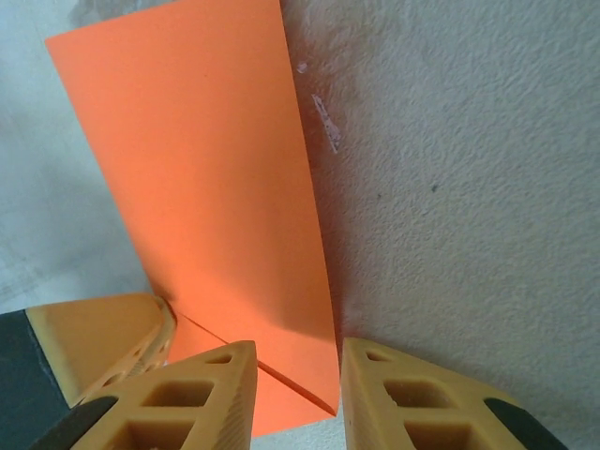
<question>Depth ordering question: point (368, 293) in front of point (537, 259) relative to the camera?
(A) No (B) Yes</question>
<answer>A</answer>
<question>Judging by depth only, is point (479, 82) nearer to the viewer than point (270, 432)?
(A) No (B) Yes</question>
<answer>B</answer>
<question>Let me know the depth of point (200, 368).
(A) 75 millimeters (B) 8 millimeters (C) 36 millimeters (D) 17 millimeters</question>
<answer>A</answer>
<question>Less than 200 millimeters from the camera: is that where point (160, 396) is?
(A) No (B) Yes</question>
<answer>B</answer>
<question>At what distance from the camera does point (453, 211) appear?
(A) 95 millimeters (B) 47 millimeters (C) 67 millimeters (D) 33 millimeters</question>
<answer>C</answer>
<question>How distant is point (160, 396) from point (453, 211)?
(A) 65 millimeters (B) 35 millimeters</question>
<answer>A</answer>
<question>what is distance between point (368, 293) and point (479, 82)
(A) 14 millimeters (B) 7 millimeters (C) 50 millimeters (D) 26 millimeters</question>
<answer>C</answer>
